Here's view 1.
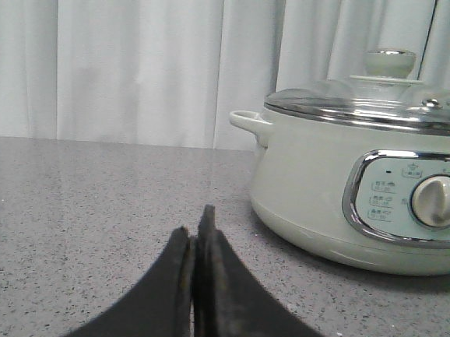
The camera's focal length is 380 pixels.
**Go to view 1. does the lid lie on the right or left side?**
Right

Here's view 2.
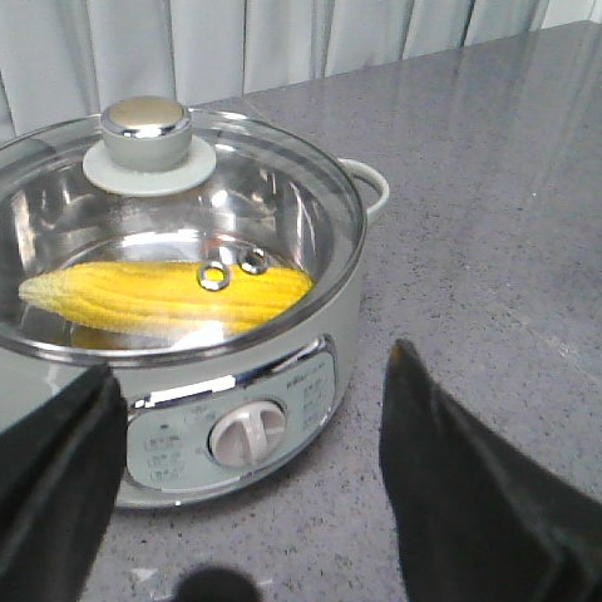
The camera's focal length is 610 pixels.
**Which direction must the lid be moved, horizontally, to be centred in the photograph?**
Right

